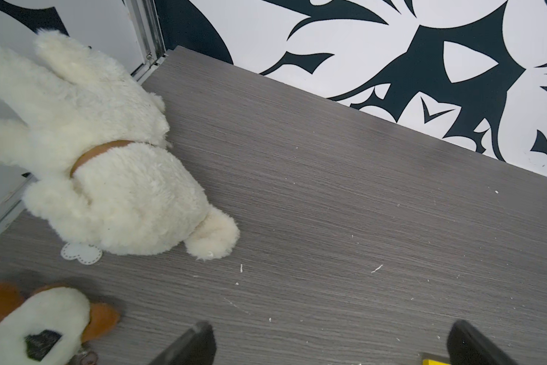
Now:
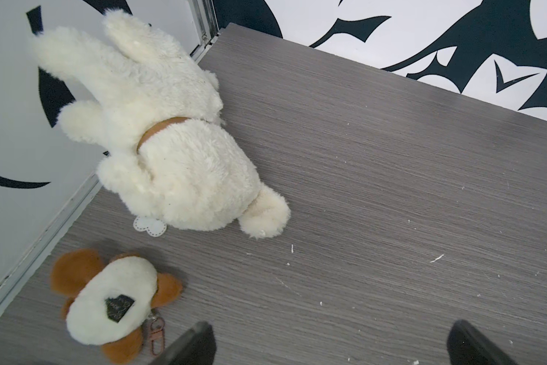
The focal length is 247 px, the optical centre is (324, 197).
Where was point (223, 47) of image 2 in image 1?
[170, 69]
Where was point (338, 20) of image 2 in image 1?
[287, 53]
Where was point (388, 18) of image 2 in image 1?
[331, 55]
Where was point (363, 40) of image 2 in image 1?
[311, 72]
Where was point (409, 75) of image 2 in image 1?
[352, 105]
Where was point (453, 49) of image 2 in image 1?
[387, 85]
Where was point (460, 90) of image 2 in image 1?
[395, 119]
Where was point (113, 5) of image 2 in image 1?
[47, 24]
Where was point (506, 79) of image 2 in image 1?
[431, 112]
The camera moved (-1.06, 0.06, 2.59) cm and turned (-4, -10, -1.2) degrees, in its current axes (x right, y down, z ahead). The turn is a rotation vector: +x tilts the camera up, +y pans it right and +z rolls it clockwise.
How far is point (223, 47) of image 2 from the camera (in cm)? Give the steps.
In image 1: (170, 69)
Lens distortion: small, but non-square pixels can throw off triangulation
Depth by eye ≈ 47.3 cm
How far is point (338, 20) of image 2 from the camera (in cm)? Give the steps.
In image 1: (287, 53)
Lens distortion: small, but non-square pixels can throw off triangulation
Depth by eye ≈ 47.4 cm
